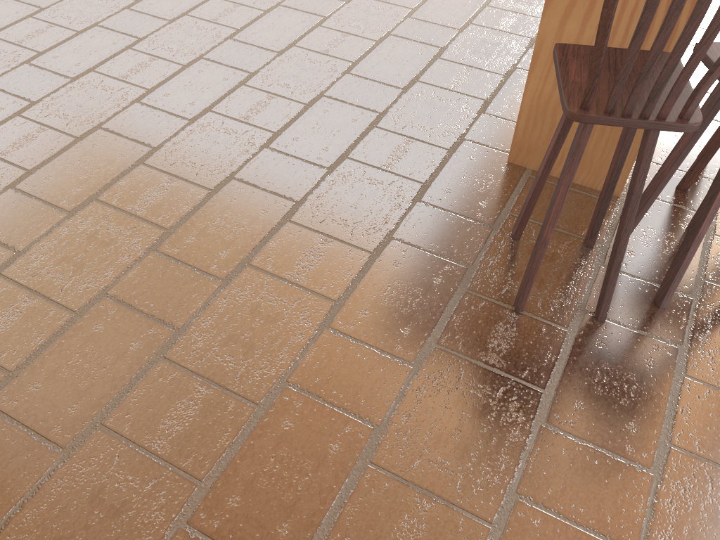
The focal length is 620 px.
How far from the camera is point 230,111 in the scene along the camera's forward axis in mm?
3261

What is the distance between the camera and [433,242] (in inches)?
103

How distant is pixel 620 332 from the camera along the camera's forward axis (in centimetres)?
231

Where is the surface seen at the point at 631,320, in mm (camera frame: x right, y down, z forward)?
(1019, 192, 2343)

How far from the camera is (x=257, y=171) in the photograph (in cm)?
292

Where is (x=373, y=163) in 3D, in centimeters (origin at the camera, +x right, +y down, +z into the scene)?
(6, -51, 298)

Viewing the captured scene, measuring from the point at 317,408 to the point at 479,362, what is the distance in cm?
59

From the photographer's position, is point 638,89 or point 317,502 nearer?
point 638,89

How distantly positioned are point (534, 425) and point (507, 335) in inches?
14.5

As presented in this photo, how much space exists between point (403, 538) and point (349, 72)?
8.52 feet

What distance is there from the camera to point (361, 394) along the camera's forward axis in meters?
2.10

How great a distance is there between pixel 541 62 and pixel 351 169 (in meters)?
0.95

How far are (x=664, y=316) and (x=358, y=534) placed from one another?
1.42 metres

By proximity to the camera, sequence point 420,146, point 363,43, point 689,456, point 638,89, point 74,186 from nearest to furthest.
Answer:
point 638,89 < point 689,456 < point 74,186 < point 420,146 < point 363,43

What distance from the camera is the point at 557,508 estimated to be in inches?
72.7

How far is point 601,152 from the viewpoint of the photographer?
2.74 meters

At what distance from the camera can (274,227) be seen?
105 inches

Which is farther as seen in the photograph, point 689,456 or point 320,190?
point 320,190

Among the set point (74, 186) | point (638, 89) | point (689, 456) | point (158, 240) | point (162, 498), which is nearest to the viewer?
point (638, 89)

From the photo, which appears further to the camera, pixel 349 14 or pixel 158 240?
pixel 349 14

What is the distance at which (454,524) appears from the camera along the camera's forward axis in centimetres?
181

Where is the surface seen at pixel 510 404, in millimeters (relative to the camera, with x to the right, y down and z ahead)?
(502, 451, 2087)

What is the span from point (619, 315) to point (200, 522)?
165 centimetres
